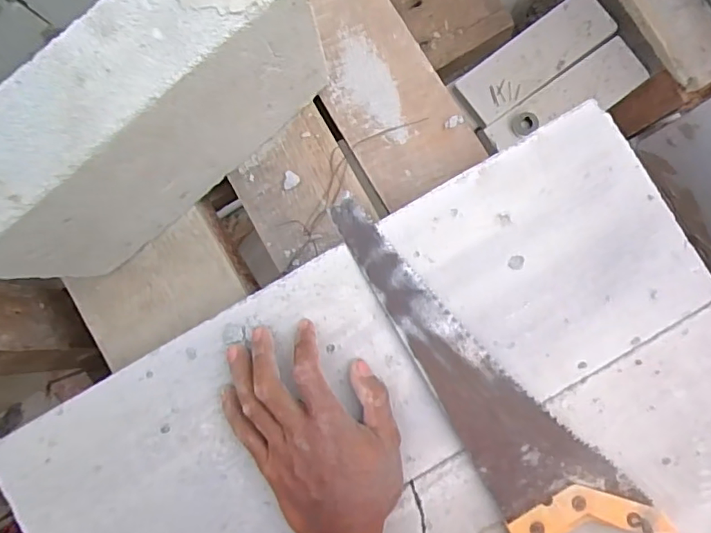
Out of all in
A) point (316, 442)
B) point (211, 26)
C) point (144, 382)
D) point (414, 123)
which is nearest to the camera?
point (211, 26)

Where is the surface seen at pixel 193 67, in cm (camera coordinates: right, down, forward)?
(-10.3, -12.7, 33.6)

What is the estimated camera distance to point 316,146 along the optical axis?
20.80 inches

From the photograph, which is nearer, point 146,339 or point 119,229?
point 119,229

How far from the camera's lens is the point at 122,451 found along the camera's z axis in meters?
0.45

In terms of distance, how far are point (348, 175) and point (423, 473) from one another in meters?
0.28

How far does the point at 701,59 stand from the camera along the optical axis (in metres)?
0.47

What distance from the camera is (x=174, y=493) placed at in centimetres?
44.4

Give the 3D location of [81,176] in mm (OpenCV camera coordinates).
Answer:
(-179, -60, 352)

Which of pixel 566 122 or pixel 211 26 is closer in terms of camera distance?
pixel 211 26

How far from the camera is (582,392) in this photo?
1.427 feet

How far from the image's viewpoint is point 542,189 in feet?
1.44

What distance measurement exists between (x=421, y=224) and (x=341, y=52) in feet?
0.72

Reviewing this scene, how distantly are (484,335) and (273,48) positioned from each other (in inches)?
11.07

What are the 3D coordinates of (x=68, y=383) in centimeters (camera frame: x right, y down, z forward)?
(-34.8, 14.1, 66.7)

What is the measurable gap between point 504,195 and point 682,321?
18.2cm

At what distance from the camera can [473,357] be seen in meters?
0.43

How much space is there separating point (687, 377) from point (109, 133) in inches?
18.64

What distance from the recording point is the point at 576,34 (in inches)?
70.61

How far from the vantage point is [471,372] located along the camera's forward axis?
43.3 cm

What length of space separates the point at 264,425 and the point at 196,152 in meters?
0.23

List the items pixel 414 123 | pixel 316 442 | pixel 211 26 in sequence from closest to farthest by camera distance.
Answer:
pixel 211 26 → pixel 316 442 → pixel 414 123

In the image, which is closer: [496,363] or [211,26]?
[211,26]
